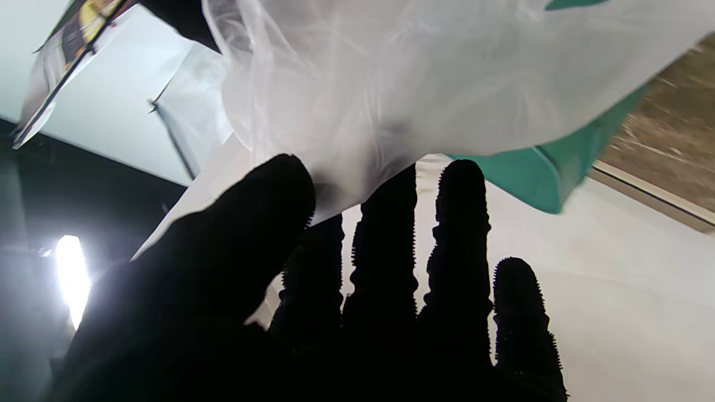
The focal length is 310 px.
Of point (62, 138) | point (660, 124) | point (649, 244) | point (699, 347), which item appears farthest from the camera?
point (62, 138)

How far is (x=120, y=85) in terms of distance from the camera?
2.180 meters

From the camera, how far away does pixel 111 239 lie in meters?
2.610

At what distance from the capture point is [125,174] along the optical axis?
2.774m

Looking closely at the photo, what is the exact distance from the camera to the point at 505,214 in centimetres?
58.1

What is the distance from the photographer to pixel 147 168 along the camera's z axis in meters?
2.682

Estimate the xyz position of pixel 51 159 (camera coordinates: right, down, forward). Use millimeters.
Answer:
(-2599, -390, 2514)

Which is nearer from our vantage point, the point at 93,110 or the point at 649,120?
the point at 649,120

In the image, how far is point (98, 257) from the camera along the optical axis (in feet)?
8.256

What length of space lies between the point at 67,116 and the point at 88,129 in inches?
5.70

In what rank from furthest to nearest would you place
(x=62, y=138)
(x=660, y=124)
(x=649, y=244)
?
1. (x=62, y=138)
2. (x=649, y=244)
3. (x=660, y=124)

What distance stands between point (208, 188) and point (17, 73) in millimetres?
2395

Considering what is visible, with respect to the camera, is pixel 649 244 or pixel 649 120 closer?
pixel 649 120

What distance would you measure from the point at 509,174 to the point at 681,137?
0.562ft

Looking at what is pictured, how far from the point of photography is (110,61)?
2071 millimetres

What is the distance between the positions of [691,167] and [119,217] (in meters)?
3.450

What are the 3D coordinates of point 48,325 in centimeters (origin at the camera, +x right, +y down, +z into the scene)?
(-214.4, 82.0, 205.0)

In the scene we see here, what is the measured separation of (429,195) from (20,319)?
2808mm

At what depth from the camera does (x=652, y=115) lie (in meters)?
0.310

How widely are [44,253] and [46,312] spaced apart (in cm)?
49.1

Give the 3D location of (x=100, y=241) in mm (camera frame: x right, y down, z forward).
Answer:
(-2221, 301, 2562)

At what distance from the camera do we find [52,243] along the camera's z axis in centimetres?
236.6
